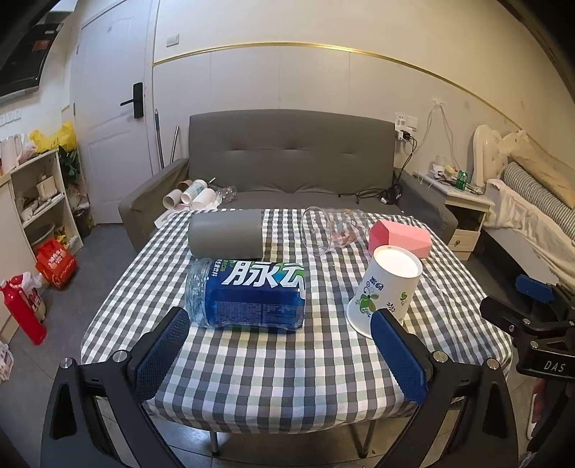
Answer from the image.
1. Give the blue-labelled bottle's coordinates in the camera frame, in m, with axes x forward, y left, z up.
(0.182, 0.045, -0.039)
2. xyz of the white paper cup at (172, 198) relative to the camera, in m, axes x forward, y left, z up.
(0.959, 0.513, 0.230)
